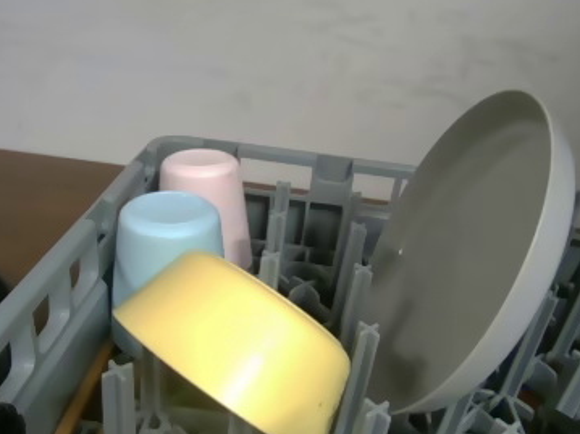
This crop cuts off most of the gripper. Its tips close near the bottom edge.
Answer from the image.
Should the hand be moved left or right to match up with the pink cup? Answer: Left, judging by the image.
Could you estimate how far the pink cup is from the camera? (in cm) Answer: About 36.2 centimetres from the camera.
